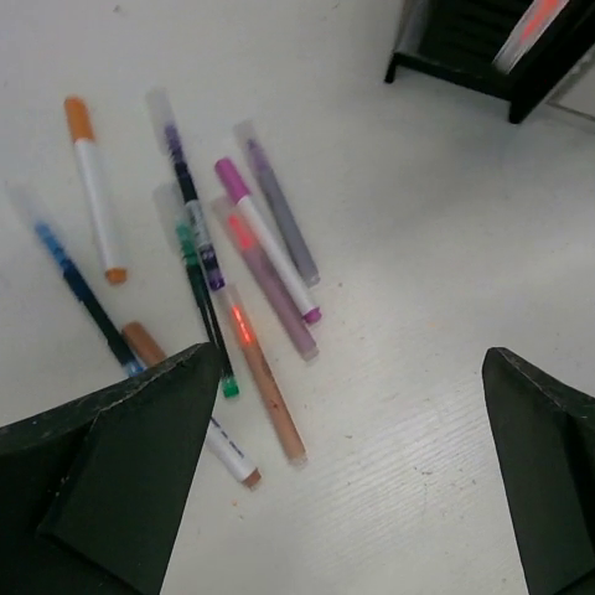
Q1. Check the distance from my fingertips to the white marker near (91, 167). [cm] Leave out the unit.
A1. 24.9

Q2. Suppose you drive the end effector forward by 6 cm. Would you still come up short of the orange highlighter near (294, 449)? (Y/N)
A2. N

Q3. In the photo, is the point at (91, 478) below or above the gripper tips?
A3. below

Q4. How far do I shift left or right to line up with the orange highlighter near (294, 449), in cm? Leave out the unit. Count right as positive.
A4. -3.9

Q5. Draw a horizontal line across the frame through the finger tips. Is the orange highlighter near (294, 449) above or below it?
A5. below

